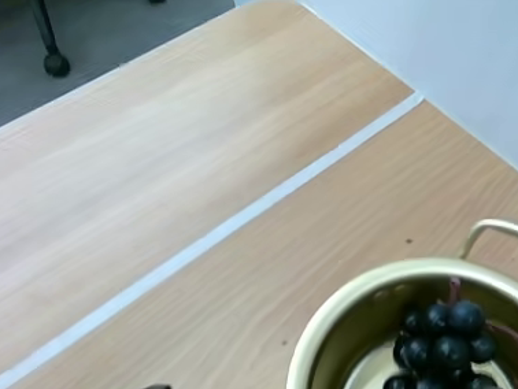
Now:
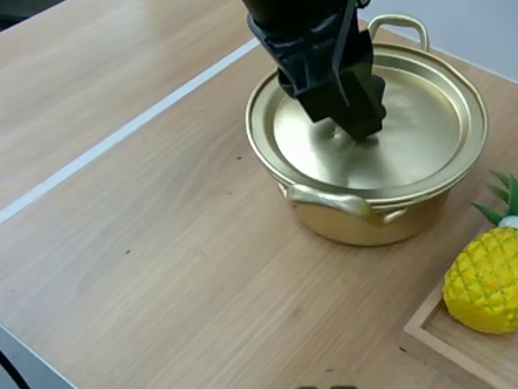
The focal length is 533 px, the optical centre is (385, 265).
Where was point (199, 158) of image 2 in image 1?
[238, 333]
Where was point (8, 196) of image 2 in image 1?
[20, 350]
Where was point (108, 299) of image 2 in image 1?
out of view
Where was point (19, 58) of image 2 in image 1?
[73, 138]
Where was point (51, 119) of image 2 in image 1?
[87, 239]
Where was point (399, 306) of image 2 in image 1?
out of view
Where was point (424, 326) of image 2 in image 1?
out of view
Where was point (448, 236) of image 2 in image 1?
out of view
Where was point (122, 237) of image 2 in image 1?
out of view
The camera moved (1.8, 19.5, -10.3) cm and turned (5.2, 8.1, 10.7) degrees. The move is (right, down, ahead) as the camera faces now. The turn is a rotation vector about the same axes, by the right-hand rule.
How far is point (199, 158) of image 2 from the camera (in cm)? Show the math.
Same point in image 1: (238, 333)
Lens distortion: small
Corrected for the turn = (238, 333) rotated by (-5.2, -8.1, -10.7) degrees = (171, 423)
Disparity in y = 423 − 158 = 265 px
Pixels from centre = 423 − 265 = 158 px
Depth = (focal length × move down − pixels from centre × move ahead) / disparity = (533 × 19.5 − 158 × (-10.3)) / 265 = (10393.5 − (-1627.4)) / 265 = 12020.9 / 265 = 45.4 cm
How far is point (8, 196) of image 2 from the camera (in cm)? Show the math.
Same point in image 1: (20, 350)
Lens distortion: too large to triangulate
Depth ≈ 41.9 cm
